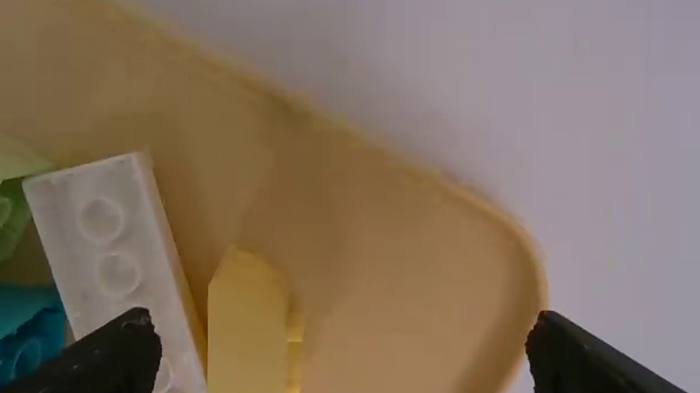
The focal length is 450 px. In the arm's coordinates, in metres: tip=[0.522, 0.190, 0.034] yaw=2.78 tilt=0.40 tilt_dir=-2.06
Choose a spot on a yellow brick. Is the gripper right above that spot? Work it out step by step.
Yellow brick: at (247, 354)
Spot straight below the gripper: (333, 271)
Error right in the picture: about -0.022 m
Error up in the picture: about -0.012 m
Picture right, in the arm's axes = (cos(yaw), sin(yaw)) = (cos(2.78), sin(2.78)) = (-0.935, 0.354)
Picture up, in the arm's axes = (-sin(yaw), cos(yaw)) = (-0.354, -0.935)
Move = error right * picture right + error up * picture up = -0.022 * (-0.935, 0.354) + (-0.012) * (-0.354, -0.935) = (0.025, 0.003) m
Goal = tip + move = (0.522, 0.190) + (0.025, 0.003) = (0.547, 0.193) m
Distance to move = sqrt(0.025^2 + 0.003^2) = 0.025 m
Lined up (within 0.02 m)? 0.025 >= 0.02, so no
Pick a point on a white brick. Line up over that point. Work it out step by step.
White brick: at (123, 273)
Spot straight below the gripper: (333, 271)
Error right in the picture: about -0.059 m
Error up in the picture: about 0.004 m
Picture right, in the arm's axes = (cos(yaw), sin(yaw)) = (cos(2.78), sin(2.78)) = (-0.935, 0.354)
Picture up, in the arm's axes = (-sin(yaw), cos(yaw)) = (-0.354, -0.935)
Move = error right * picture right + error up * picture up = -0.059 * (-0.935, 0.354) + 0.004 * (-0.354, -0.935) = (0.054, -0.025) m
Goal = tip + move = (0.522, 0.190) + (0.054, -0.025) = (0.576, 0.165) m
Distance to move = sqrt(0.054^2 + (-0.025)^2) = 0.060 m
Lined up before the move (within 0.02 m)? 0.060 >= 0.02, so no
